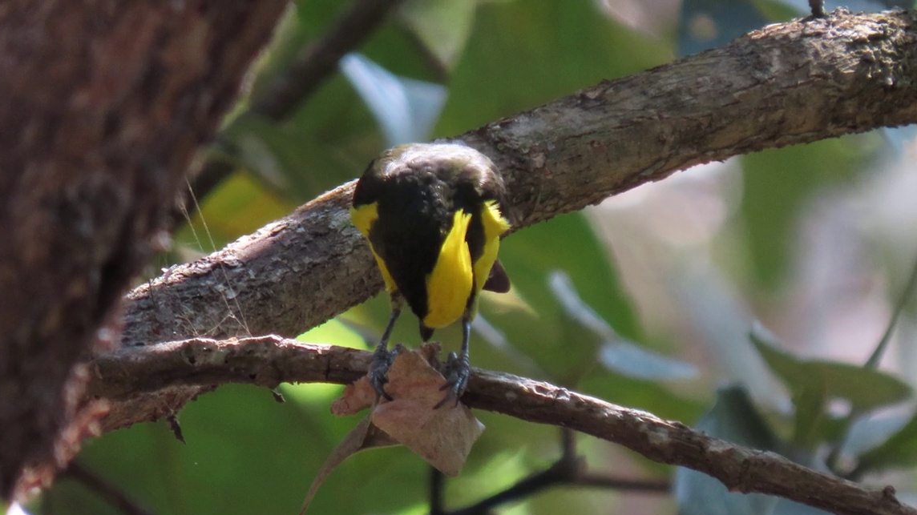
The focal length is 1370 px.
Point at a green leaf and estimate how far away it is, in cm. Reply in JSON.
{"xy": [826, 385], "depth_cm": 61.1}
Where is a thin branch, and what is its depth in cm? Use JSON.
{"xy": [119, 503], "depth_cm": 60.4}
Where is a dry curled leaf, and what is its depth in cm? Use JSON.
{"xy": [403, 420], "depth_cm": 42.1}
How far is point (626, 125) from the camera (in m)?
0.542
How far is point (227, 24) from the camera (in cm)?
35.2
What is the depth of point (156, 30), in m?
0.349
